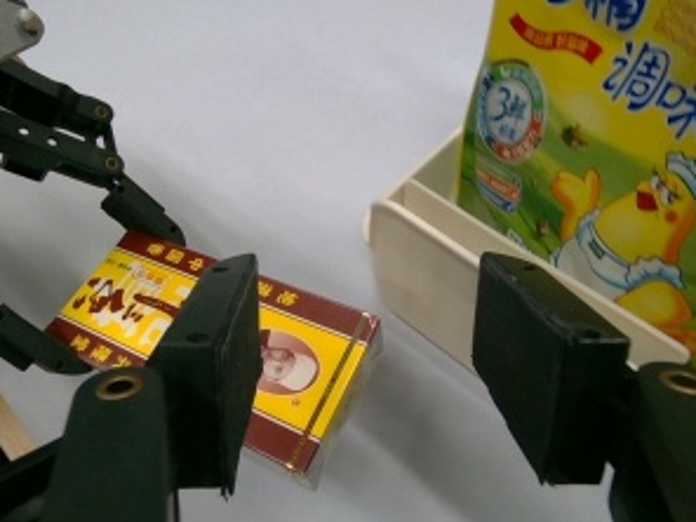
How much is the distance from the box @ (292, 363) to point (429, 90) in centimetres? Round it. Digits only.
26
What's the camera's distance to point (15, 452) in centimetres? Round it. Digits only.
23
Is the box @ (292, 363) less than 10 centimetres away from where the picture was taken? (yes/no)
no
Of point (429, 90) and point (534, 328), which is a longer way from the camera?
point (429, 90)
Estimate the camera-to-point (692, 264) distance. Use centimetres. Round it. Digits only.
16
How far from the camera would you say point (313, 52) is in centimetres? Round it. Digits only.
39
